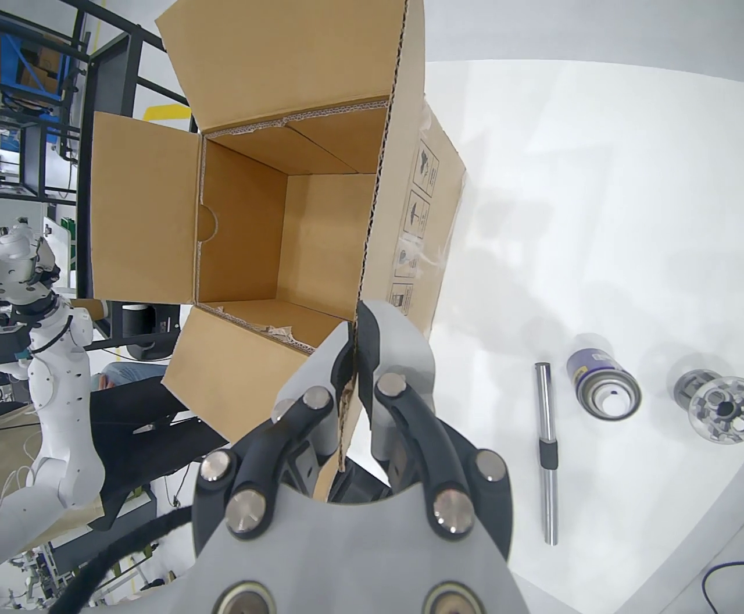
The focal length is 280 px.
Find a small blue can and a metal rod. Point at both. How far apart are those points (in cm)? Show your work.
Small blue can: pixel (603, 384), depth ≈ 20.2 cm
Metal rod: pixel (545, 447), depth ≈ 30.3 cm
Gap in the image plane ≈ 10.2 cm
Depth gap = 30.3 − 20.2 = 10.1 cm
Straight-line distance = √(gap in the image plane² + depth gap²) = √(10.2² + 10.1²) = 14.4 cm
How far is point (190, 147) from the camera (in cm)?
35.1
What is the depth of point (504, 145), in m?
0.310
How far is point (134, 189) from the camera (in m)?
0.330
